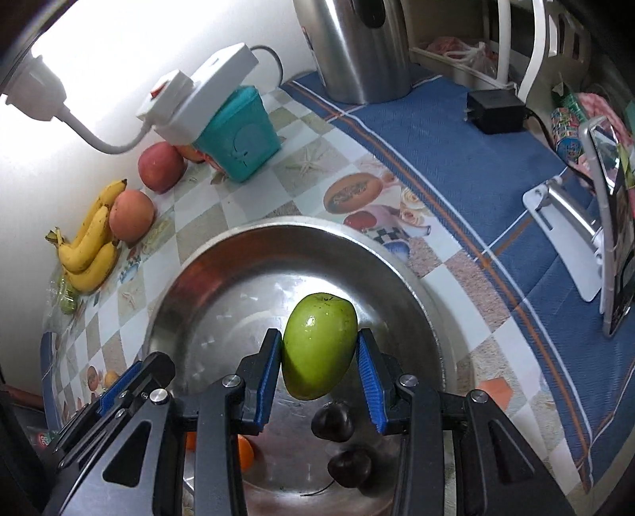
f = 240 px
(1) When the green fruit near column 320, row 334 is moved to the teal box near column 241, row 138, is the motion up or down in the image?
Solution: Up
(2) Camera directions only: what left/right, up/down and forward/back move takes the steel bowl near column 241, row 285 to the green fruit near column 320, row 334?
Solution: 0.064 m right / 0.017 m down / 0.088 m back
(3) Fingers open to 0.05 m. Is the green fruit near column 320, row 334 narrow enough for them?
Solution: Yes
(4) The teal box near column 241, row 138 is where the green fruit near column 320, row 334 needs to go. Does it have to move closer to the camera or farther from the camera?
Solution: Farther
